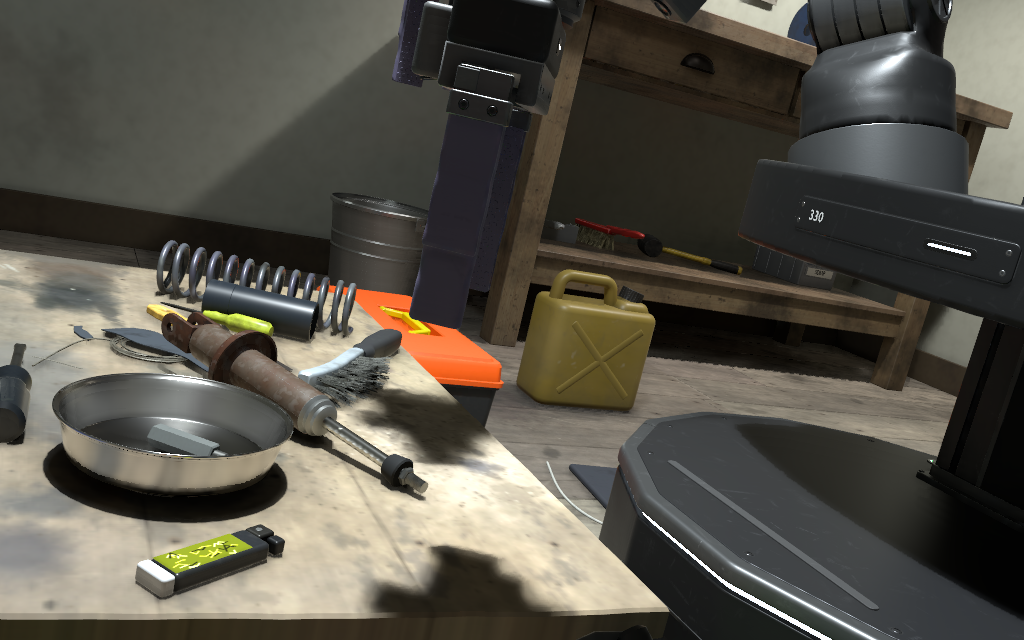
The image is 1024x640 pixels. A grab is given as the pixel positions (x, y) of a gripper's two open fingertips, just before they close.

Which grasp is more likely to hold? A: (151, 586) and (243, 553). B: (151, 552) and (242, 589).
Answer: B

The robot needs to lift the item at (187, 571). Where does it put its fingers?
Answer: [[176, 543], [247, 588]]

